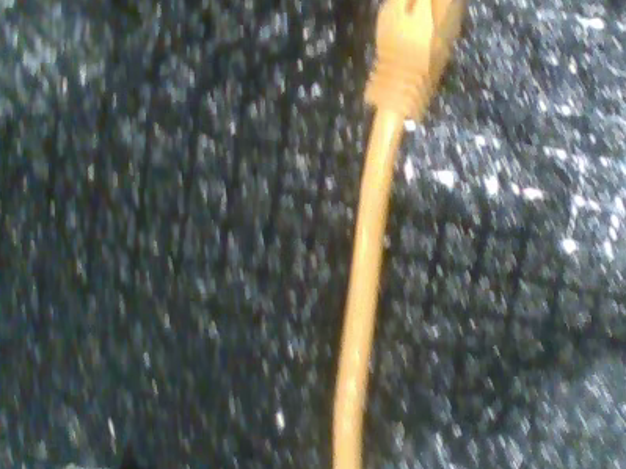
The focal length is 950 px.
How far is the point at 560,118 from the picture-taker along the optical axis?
19.4cm

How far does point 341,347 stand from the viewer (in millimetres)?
207

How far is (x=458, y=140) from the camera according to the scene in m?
0.196

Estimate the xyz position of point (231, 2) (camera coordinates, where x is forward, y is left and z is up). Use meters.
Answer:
(0.196, 0.016, 0.047)

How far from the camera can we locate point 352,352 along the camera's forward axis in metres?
0.205

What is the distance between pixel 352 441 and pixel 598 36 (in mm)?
100

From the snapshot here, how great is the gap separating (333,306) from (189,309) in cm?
3.1

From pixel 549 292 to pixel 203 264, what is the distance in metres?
0.074

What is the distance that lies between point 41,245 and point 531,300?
0.344 ft

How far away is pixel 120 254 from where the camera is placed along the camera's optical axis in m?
0.208

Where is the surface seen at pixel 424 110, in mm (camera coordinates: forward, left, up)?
(195, -23, 25)

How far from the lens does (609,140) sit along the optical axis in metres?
0.194

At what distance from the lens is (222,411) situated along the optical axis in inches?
8.37

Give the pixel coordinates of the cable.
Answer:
[355,407]

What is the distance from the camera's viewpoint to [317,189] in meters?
0.202
